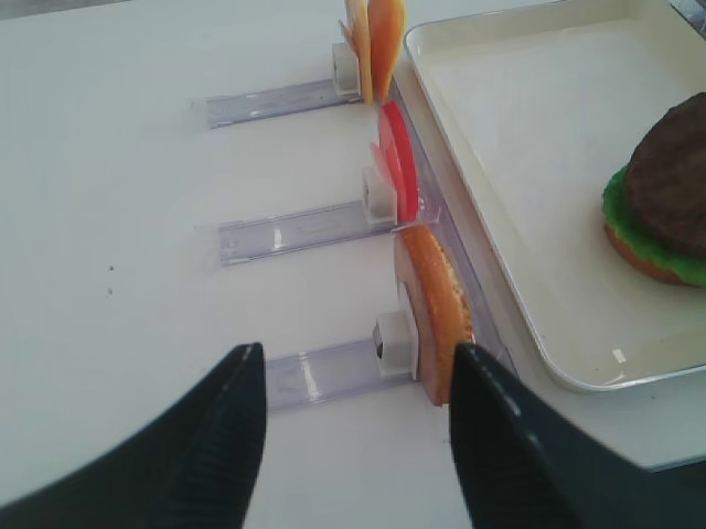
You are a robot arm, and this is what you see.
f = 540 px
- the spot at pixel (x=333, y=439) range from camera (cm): 30.3
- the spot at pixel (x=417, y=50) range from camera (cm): 47.4
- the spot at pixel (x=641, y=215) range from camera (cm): 33.2
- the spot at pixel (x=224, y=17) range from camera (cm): 52.5
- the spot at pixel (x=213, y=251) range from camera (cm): 37.1
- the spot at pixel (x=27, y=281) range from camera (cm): 36.1
